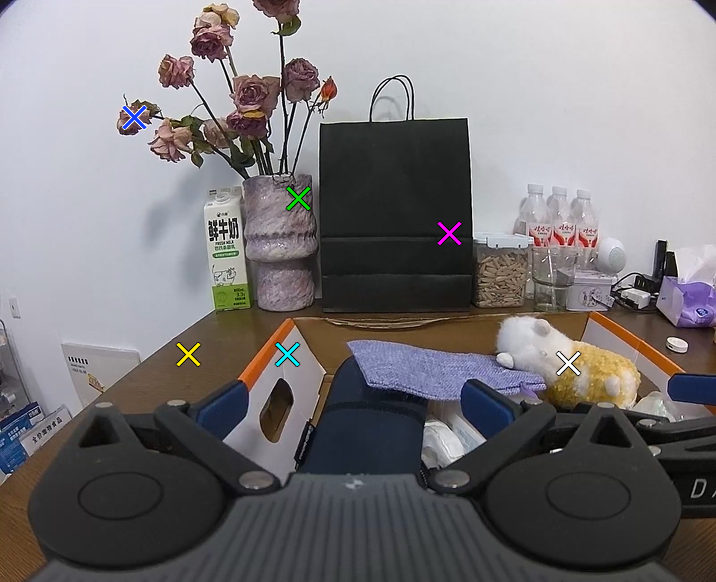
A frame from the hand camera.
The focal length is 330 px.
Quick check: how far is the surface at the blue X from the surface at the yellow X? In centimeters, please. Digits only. 43.0
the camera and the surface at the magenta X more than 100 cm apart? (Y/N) N
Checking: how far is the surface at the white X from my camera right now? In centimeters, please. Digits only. 22.9
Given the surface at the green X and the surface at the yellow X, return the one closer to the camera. surface at the yellow X
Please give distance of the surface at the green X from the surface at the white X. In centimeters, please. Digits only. 46.9
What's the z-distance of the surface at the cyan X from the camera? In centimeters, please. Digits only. 28.4
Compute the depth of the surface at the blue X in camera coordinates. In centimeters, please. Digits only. 43.2
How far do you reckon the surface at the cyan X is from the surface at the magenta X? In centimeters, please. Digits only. 35.7
